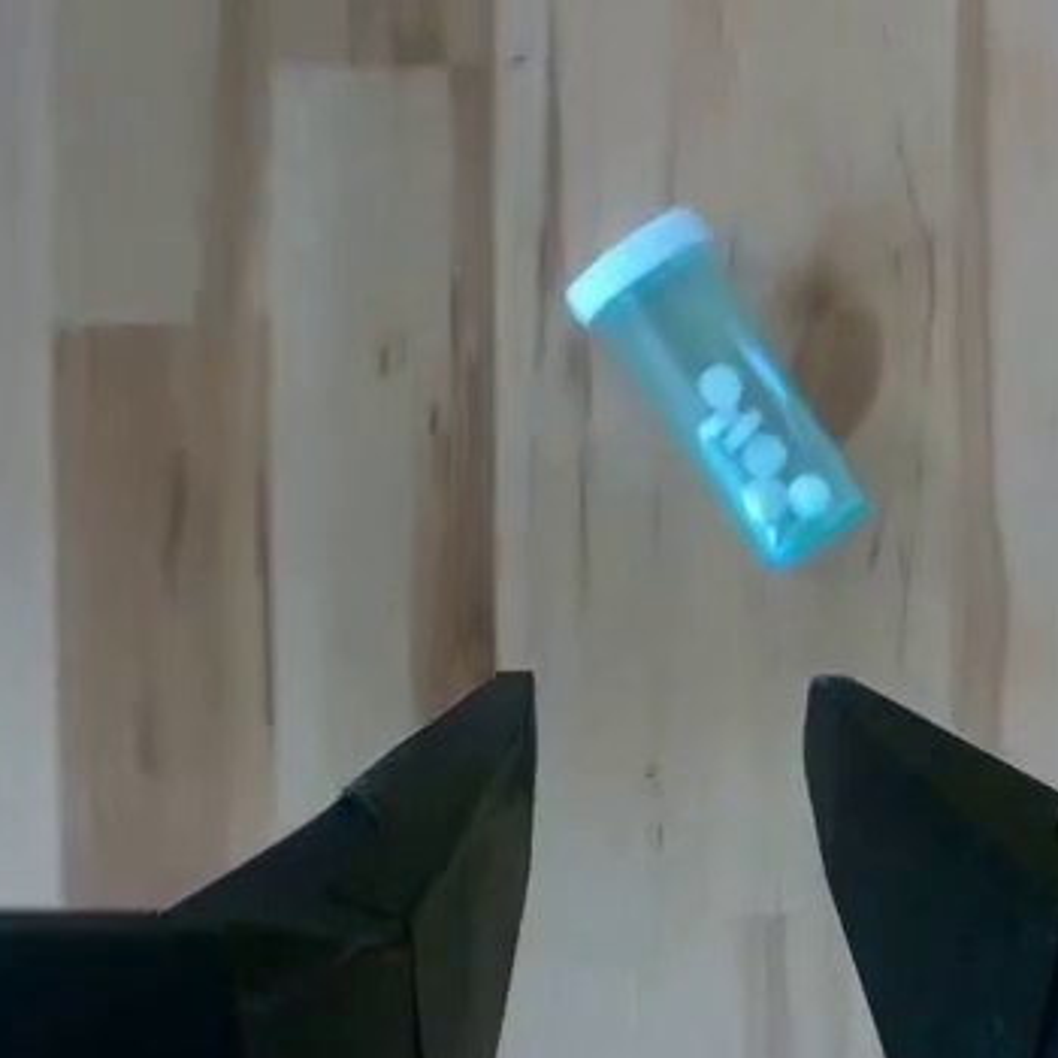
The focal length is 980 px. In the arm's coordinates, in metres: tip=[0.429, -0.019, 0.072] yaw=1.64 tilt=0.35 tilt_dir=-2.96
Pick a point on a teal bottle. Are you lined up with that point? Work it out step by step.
Teal bottle: pixel (726, 430)
Spot straight below the gripper: (671, 652)
Gap right in the image ≈ 0.011 m
Gap up in the image ≈ 0.041 m
Image right, in the arm's axes = (cos(yaw), sin(yaw)) = (cos(1.64), sin(1.64)) = (-0.069, 0.998)
Image up, in the arm's axes = (-sin(yaw), cos(yaw)) = (-0.998, -0.069)
Move = gap right × image right + gap up × image up = 0.011 × (-0.069, 0.998) + 0.041 × (-0.998, -0.069) = (-0.042, 0.008) m
Goal = tip + move = (0.429, -0.019) + (-0.042, 0.008) = (0.387, -0.011) m
Length of the move = √((-0.042)² + 0.008²) = 0.043 m
Lined up (within 0.02 m)? 0.043 ≥ 0.02, so no
